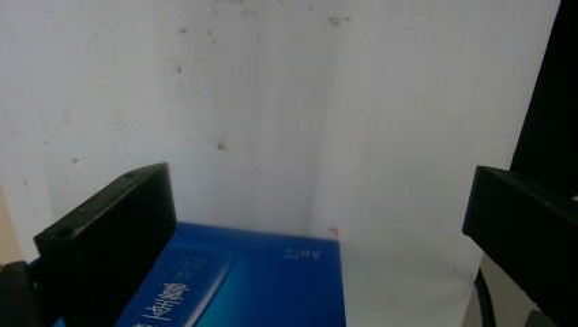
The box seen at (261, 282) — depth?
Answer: Its depth is about 9.2 in.
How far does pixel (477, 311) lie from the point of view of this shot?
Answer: 12.1 in, roughly.
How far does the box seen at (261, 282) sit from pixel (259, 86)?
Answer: The distance is about 6.4 in.
